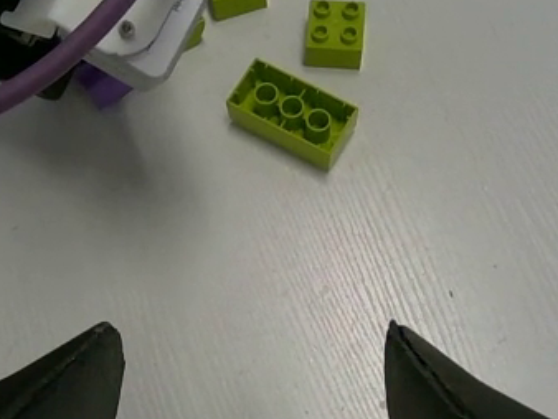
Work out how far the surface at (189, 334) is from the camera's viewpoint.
Approximately 33 cm

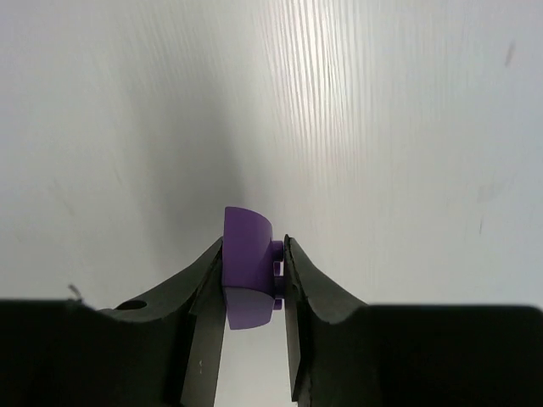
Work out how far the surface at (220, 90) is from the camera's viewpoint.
Approximately 26 cm

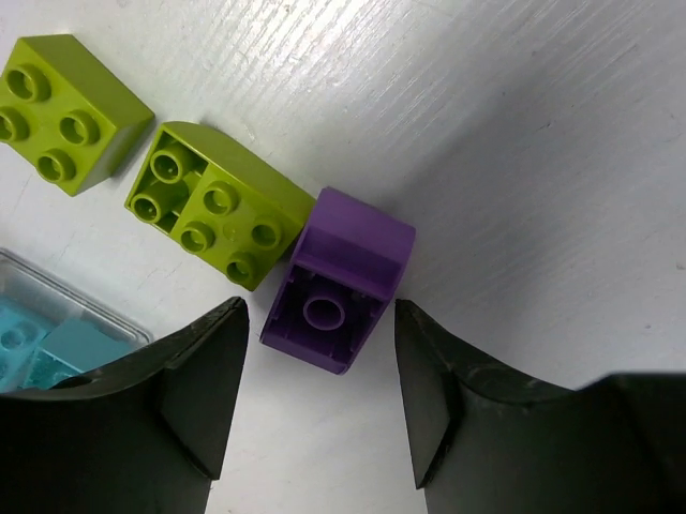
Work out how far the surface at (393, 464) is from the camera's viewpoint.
Approximately 20 cm

